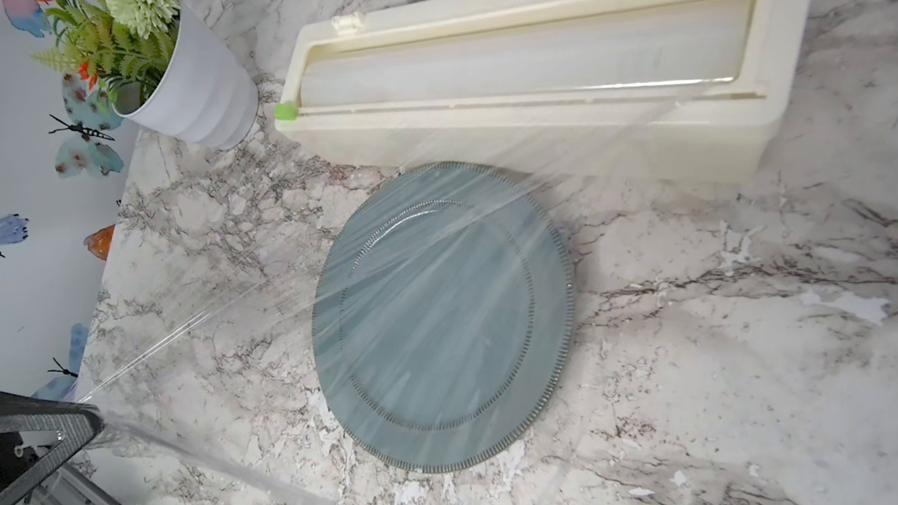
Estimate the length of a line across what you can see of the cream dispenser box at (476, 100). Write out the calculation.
Physical size ≈ 34.0 cm
Edge pixels: (282, 133), (800, 47)
Size in pixels = √((800 − 282)² + (133 − 47)²) = 525 px
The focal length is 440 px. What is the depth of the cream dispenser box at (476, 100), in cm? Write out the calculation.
Depth = focal length × physical size / size in pixels = 440 × 34.0 / 525 = 28.5 cm
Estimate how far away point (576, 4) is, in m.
0.26
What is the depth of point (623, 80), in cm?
24.1
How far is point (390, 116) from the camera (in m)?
0.33
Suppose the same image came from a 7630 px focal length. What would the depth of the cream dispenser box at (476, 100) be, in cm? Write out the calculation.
Depth = focal length × physical size / size in pixels = 7630 × 34.0 / 525 = 494.1 cm
